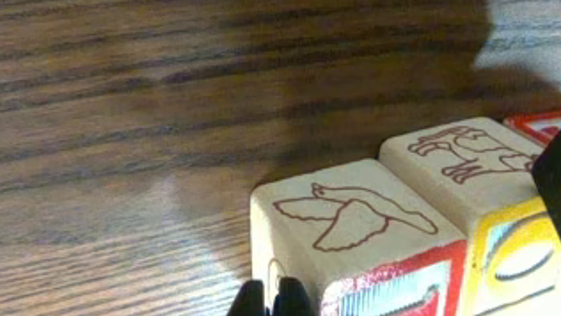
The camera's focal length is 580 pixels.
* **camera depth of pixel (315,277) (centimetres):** 9.7
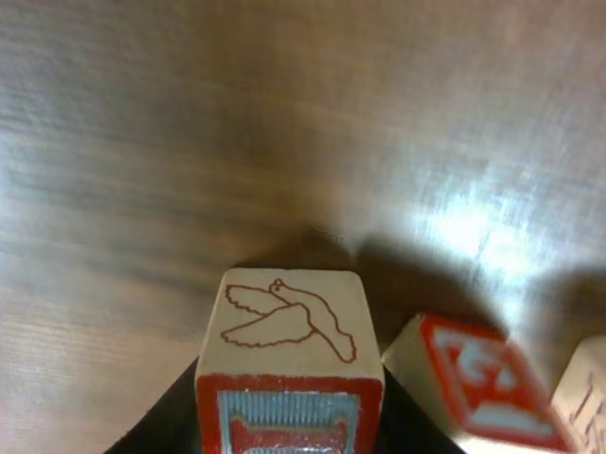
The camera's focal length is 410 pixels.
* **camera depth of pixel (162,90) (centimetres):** 6.8
